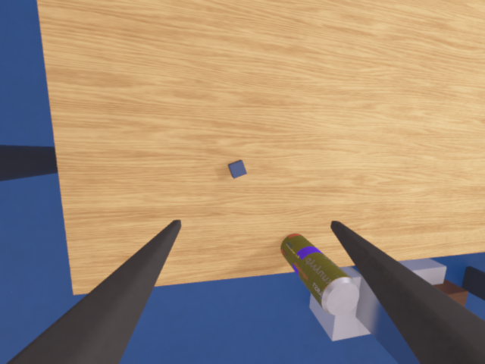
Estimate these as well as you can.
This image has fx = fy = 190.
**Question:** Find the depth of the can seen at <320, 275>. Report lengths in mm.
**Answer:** Close to 238 mm.

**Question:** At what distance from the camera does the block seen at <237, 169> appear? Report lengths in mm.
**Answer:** About 287 mm from the camera.

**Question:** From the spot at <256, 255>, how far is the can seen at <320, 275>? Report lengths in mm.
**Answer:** They're about 129 mm apart.

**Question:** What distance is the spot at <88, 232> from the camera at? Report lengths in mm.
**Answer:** Looks like 280 mm.

